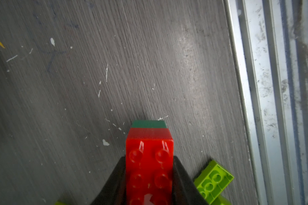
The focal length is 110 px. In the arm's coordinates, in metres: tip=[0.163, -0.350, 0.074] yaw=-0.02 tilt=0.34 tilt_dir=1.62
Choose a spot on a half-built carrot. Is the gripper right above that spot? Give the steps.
Half-built carrot: at (149, 142)
Going straight down, the gripper lands at: (146, 163)
Error right in the image ~ 0.001 m
Error up in the image ~ 0.028 m
Image right, in the arm's axes = (cos(yaw), sin(yaw)) = (cos(-0.02), sin(-0.02)) = (1.000, -0.020)
Image up, in the arm's axes = (-sin(yaw), cos(yaw)) = (0.020, 1.000)
Move = error right * image right + error up * image up = 0.001 * (1.000, -0.020) + 0.028 * (0.020, 1.000) = (0.002, 0.028) m
Goal = tip + move = (0.163, -0.350) + (0.002, 0.028) = (0.165, -0.322) m
Length of the move = sqrt(0.002**2 + 0.028**2) = 0.028 m
Lined up (within 0.02 m)? 0.028 >= 0.02, so no
